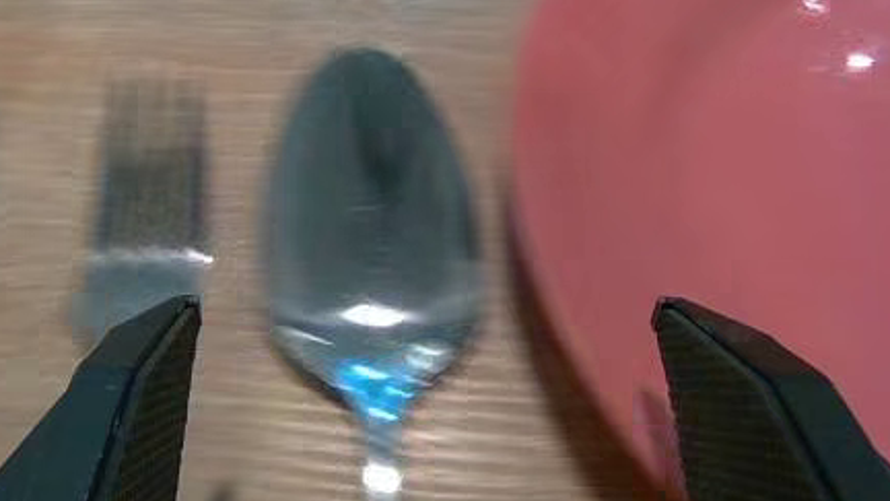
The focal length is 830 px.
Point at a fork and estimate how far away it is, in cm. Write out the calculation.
Position in the image: (145, 258)
Endpoints: (97, 206), (207, 224)
Apparent size = √((207 - 97)² + (224 - 206)²) = 111 px
True size ≈ 2.2 cm
Depth = focal length · true size / apparent size = 830 · 2.2 / 111 = 16.5 cm
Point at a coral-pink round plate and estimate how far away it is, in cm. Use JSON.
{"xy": [755, 112], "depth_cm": 16.0}
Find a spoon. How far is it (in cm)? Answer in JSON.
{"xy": [373, 262], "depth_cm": 13.8}
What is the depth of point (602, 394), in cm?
10.7
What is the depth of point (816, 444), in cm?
7.5
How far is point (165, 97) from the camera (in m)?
0.175
